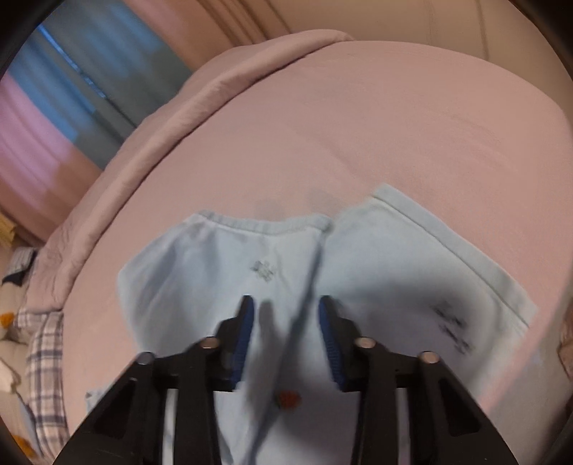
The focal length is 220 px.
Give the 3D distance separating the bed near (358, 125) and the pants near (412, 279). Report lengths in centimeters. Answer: 17.3 cm
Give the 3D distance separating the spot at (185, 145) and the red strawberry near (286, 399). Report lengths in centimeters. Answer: 51.2 cm
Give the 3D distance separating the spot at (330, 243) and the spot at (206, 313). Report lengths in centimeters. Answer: 10.0 cm
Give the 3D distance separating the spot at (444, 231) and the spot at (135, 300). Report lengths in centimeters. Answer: 20.1 cm
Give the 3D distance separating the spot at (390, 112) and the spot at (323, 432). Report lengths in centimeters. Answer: 28.8 cm
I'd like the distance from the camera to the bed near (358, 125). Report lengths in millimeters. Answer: 201 mm
